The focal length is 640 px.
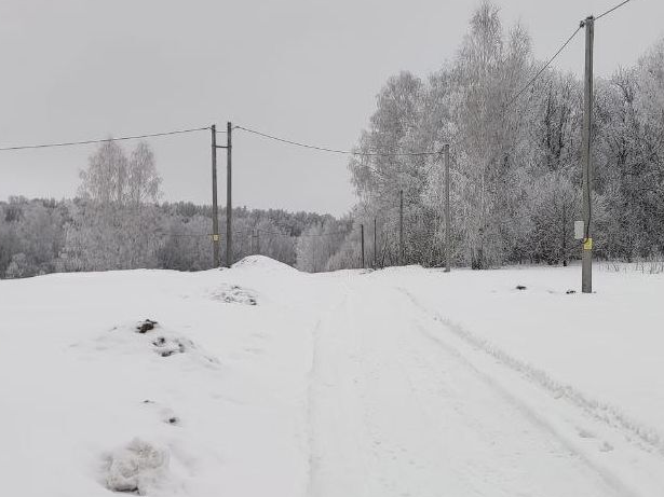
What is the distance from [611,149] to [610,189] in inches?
103

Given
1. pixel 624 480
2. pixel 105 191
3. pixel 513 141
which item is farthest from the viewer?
pixel 105 191

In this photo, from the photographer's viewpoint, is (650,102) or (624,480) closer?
(624,480)

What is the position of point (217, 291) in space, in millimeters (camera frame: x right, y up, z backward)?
(-2450, -898, -13853)

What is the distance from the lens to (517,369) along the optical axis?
7859mm

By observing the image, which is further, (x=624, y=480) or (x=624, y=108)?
(x=624, y=108)

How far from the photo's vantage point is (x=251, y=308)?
12.6 m

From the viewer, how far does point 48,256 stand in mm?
70955

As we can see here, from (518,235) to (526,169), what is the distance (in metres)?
3.52

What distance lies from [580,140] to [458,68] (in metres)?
7.79

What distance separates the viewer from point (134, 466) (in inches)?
159

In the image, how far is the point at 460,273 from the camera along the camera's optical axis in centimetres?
2948

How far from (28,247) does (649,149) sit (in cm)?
6615

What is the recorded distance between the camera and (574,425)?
5526 mm

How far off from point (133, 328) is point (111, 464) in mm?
3326

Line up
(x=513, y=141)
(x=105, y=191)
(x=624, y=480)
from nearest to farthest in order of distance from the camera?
(x=624, y=480)
(x=513, y=141)
(x=105, y=191)

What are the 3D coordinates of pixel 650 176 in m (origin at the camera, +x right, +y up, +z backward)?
(16.73, 3.84, -33.28)

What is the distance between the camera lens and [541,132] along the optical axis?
3543cm

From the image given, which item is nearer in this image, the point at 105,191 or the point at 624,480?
the point at 624,480

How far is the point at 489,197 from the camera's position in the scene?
106 ft

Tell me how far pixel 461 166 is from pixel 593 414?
28616 mm

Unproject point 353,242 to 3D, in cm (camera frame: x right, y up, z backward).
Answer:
(201, 70, -5933)

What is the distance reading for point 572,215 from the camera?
3237 centimetres
